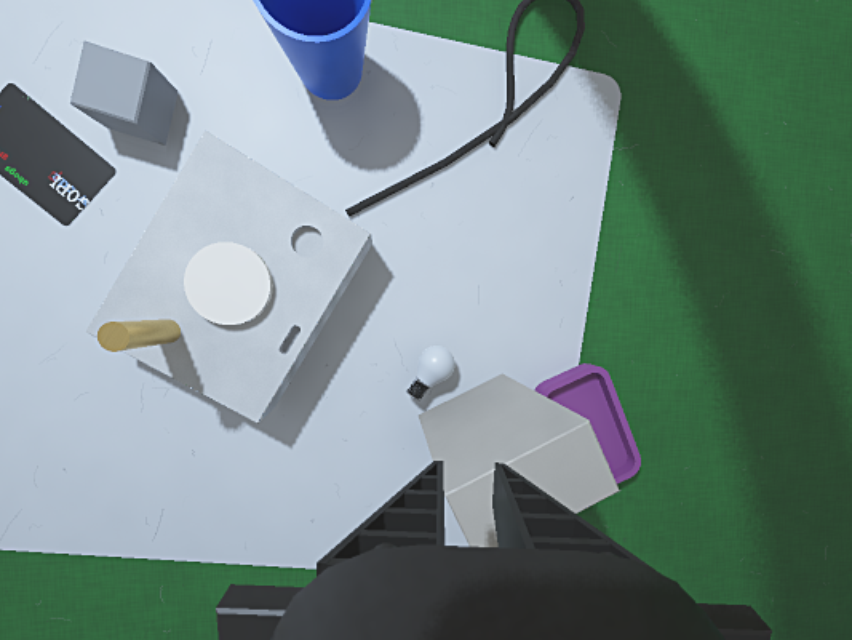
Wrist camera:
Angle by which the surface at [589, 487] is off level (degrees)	0
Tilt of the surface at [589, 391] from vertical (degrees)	90
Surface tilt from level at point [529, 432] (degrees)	90
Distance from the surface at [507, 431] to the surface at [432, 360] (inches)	4
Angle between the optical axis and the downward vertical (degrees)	6
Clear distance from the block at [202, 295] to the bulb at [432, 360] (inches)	3
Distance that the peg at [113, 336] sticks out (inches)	2
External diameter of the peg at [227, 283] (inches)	2
